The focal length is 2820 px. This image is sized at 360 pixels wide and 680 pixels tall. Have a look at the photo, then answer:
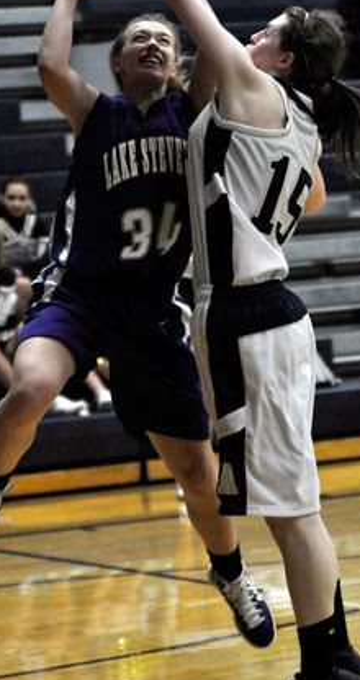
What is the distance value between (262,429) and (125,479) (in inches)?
299

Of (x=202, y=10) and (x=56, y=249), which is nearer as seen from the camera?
(x=202, y=10)

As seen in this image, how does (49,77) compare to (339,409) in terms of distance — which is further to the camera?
(339,409)

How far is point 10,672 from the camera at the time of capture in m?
7.31

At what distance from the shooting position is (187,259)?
6.59 metres

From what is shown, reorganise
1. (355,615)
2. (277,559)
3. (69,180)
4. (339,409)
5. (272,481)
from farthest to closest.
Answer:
(339,409), (277,559), (355,615), (69,180), (272,481)

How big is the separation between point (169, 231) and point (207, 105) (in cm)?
32

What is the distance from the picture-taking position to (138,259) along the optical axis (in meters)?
6.40

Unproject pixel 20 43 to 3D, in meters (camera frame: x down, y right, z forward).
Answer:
(-1.90, -1.02, 17.95)

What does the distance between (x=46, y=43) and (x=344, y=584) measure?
10.2ft

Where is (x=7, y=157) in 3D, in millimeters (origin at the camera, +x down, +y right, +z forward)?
(-1016, -961, 15662)

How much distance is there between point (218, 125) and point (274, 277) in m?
0.33

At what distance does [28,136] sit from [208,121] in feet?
33.7

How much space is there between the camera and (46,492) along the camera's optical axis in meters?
12.8

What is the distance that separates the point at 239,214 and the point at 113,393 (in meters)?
1.19

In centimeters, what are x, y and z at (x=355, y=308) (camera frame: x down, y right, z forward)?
(-18, 98, 1575)

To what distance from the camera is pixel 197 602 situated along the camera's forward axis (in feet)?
28.4

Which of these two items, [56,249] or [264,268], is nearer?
[264,268]

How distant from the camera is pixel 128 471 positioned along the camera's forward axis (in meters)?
13.1

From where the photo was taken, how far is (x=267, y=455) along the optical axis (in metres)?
5.49

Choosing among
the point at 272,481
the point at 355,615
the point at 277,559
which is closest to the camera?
the point at 272,481

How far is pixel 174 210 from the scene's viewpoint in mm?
6357

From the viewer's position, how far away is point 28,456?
503 inches
